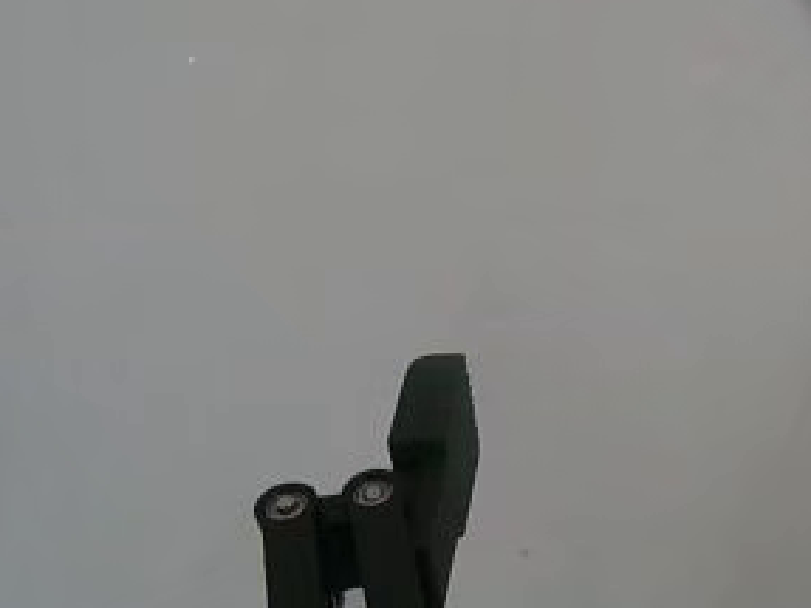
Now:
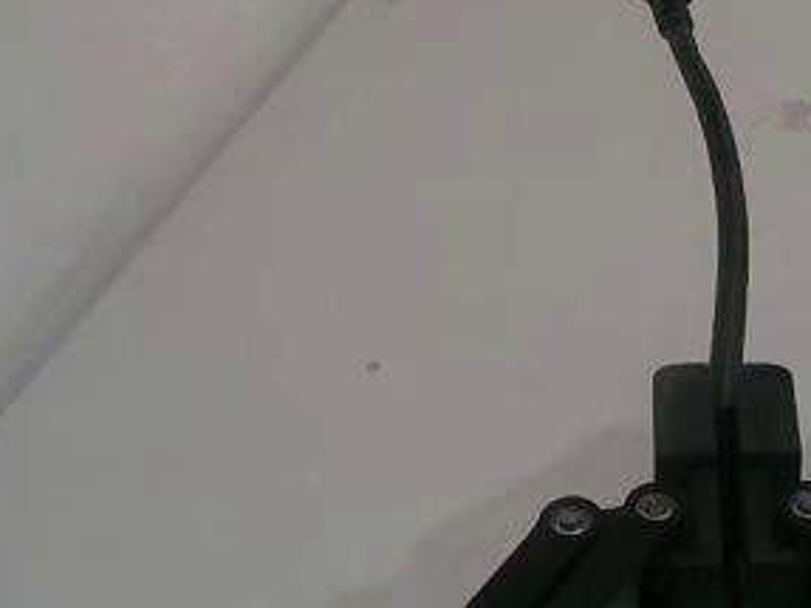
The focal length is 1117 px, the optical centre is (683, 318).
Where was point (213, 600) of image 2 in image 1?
[13, 76]
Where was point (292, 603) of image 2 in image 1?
[118, 87]
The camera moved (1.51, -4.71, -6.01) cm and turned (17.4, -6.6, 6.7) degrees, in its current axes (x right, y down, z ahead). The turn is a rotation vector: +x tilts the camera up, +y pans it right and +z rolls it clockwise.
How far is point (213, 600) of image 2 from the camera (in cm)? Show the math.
Match in image 1: (13, 76)
Lens distortion: too large to triangulate
Depth ~ 37.0 cm
